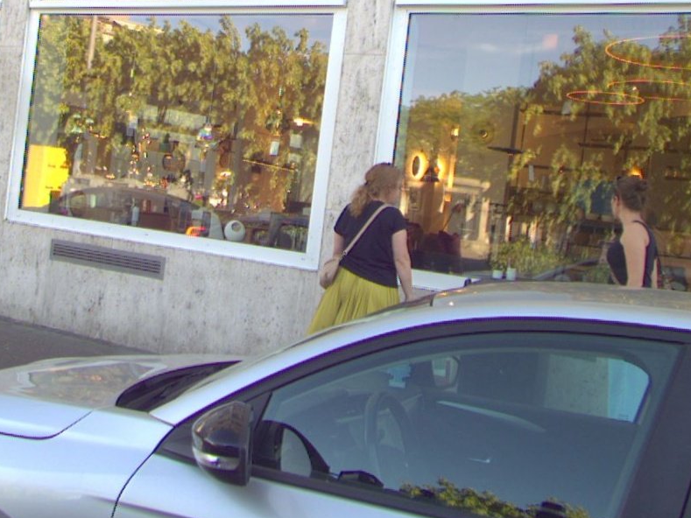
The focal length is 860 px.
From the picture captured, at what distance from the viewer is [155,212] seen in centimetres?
1034

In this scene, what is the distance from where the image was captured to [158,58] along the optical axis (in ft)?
55.6

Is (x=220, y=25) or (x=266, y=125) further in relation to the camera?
(x=266, y=125)

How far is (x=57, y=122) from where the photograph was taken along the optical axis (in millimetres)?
8235

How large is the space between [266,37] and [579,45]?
432 centimetres

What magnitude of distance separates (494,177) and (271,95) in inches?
129

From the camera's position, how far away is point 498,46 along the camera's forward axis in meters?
11.6

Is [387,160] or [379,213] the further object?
[387,160]

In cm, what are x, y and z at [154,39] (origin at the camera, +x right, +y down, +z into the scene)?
(-340, -376, 1488)

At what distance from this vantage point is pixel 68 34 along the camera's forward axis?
8215 millimetres

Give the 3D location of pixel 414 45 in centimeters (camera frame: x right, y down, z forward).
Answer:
(52, -161, 685)

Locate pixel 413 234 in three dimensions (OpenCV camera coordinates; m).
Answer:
(0.45, -0.17, 6.08)

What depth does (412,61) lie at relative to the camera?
265 inches

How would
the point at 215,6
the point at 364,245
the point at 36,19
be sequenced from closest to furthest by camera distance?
the point at 364,245 < the point at 215,6 < the point at 36,19

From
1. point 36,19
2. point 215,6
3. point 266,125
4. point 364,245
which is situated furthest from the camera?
point 266,125

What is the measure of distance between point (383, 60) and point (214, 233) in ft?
8.49

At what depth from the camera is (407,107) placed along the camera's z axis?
676cm

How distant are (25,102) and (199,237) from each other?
217cm

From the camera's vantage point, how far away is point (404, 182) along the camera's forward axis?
19.9 feet

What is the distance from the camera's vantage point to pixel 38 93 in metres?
7.90

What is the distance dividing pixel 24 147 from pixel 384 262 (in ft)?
13.1

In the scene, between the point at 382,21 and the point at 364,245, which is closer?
the point at 364,245

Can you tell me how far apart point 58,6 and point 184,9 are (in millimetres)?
1408
